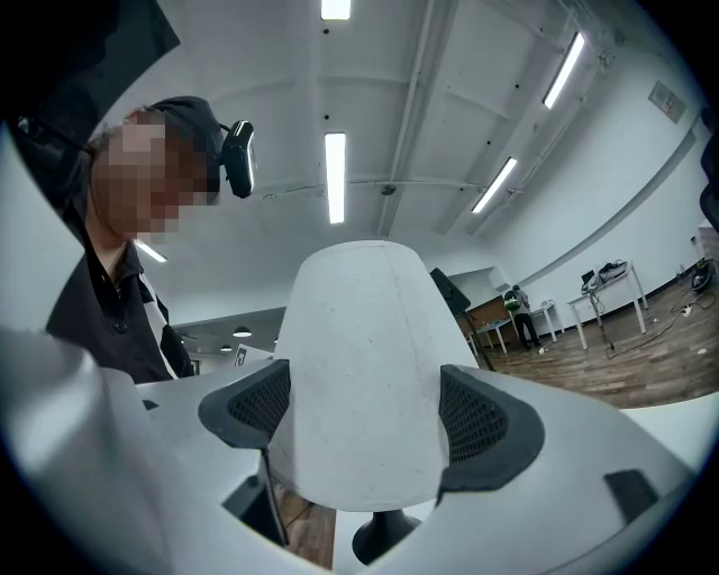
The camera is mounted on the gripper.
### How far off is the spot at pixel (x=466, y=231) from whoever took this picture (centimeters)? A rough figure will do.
approximately 423 centimeters

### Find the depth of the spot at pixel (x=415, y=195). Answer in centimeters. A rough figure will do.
approximately 310 centimeters

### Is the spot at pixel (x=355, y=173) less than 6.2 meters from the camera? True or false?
true

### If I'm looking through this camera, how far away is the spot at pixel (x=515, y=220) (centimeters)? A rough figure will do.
approximately 307 centimeters

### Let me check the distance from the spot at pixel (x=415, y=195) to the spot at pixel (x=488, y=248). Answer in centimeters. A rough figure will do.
approximately 277 centimeters

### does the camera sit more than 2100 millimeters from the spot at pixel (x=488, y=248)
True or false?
true

